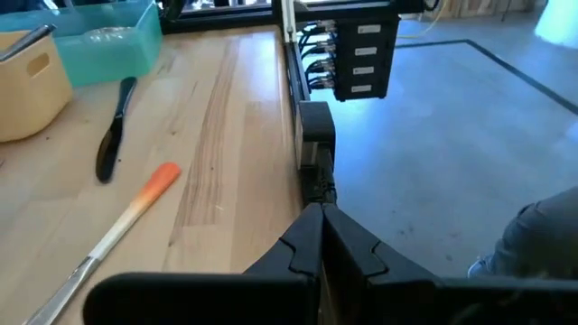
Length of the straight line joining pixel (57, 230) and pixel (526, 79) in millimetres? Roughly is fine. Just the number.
2678
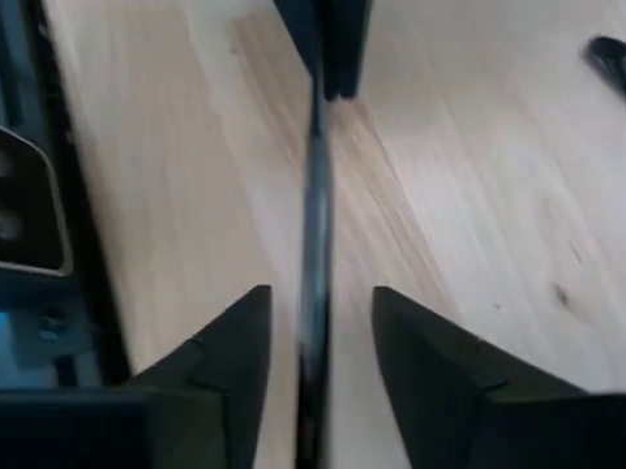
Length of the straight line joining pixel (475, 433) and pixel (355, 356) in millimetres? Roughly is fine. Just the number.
60
